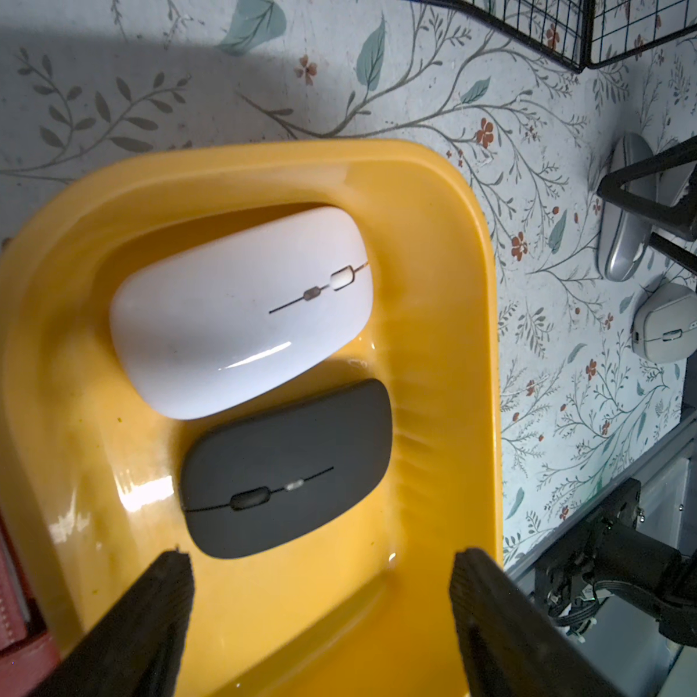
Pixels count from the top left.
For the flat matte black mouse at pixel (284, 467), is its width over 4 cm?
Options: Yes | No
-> Yes
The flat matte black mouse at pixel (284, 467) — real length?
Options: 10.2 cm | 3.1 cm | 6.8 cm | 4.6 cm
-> 10.2 cm
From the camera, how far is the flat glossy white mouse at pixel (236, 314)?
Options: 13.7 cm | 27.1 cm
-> 13.7 cm
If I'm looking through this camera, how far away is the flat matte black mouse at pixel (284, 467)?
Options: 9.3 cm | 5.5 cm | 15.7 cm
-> 15.7 cm
